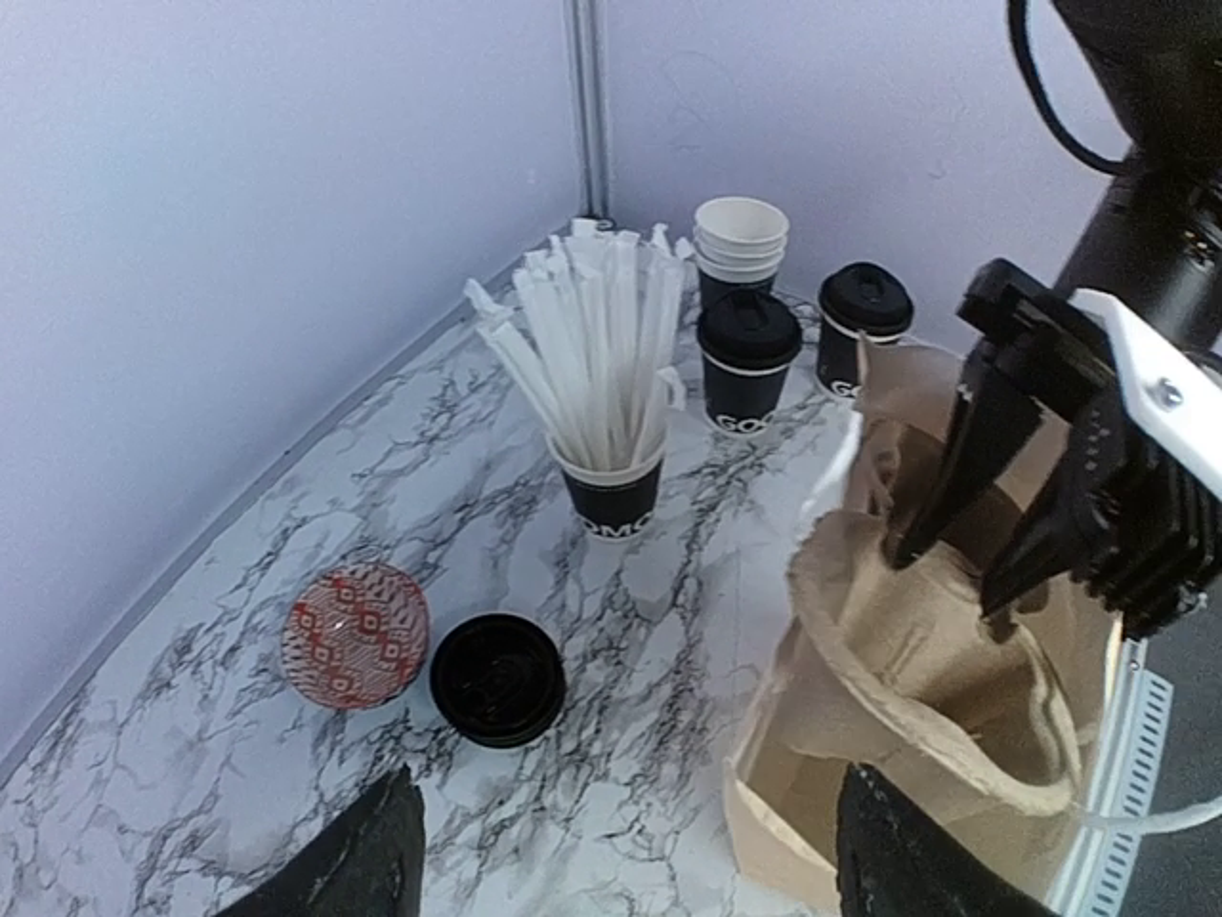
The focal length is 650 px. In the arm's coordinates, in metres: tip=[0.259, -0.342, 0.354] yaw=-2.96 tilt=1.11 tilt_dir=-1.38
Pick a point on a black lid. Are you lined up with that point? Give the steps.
Black lid: at (499, 673)
Spot straight below the gripper: (643, 886)
Offset right in the picture ≈ -0.098 m
Offset up in the picture ≈ 0.143 m
Picture right, in the arm's axes = (cos(yaw), sin(yaw)) = (cos(-2.96), sin(-2.96)) = (-0.984, -0.181)
Picture up, in the arm's axes = (-sin(yaw), cos(yaw)) = (0.181, -0.984)
Move = offset right · picture right + offset up · picture up = -0.098 · (-0.984, -0.181) + 0.143 · (0.181, -0.984) = (0.122, -0.123) m
Target = tip + move = (0.259, -0.342) + (0.122, -0.123) = (0.381, -0.465) m
Distance to move = √(0.122² + (-0.123)²) = 0.173 m
Lined up (within 0.02 m)? 0.173 ≥ 0.02, so no
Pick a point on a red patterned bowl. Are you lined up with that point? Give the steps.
Red patterned bowl: at (354, 644)
Spot straight below the gripper: (643, 886)
Offset right in the picture ≈ -0.224 m
Offset up in the picture ≈ 0.170 m
Picture right, in the arm's axes = (cos(yaw), sin(yaw)) = (cos(-2.96), sin(-2.96)) = (-0.984, -0.181)
Picture up, in the arm's axes = (-sin(yaw), cos(yaw)) = (0.181, -0.984)
Move = offset right · picture right + offset up · picture up = -0.224 · (-0.984, -0.181) + 0.170 · (0.181, -0.984) = (0.251, -0.127) m
Target = tip + move = (0.259, -0.342) + (0.251, -0.127) = (0.510, -0.469) m
Distance to move = √(0.251² + (-0.127)²) = 0.281 m
Lined up (within 0.02 m)? 0.281 ≥ 0.02, so no
